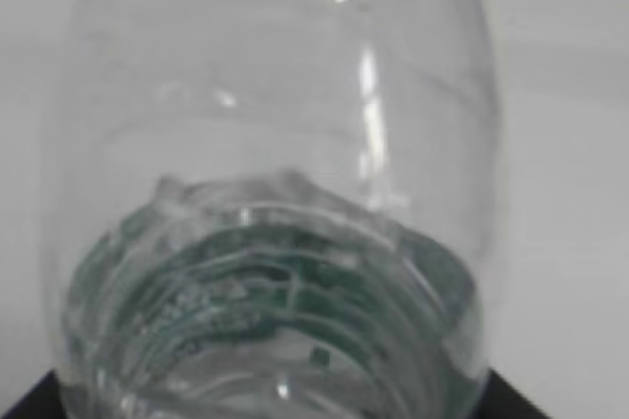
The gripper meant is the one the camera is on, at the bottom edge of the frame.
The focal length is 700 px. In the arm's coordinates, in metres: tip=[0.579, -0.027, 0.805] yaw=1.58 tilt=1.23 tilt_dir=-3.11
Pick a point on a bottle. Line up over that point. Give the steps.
Bottle: pixel (273, 193)
Going straight down, the gripper lands: below the image
Gap right in the image ≈ 0.001 m
Gap up in the image ≈ 0.139 m
Image right, in the arm's axes = (cos(yaw), sin(yaw)) = (cos(1.58), sin(1.58)) = (-0.009, 1.000)
Image up, in the arm's axes = (-sin(yaw), cos(yaw)) = (-1.000, -0.009)
Move = gap right × image right + gap up × image up = 0.001 × (-0.009, 1.000) + 0.139 × (-1.000, -0.009) = (-0.139, 0.000) m
Goal = tip + move = (0.579, -0.027) + (-0.139, 0.000) = (0.440, -0.027) m
Length of the move = √((-0.139)² + 0.000²) = 0.139 m
Lined up already (within 0.02 m)? 0.139 ≥ 0.02, so no
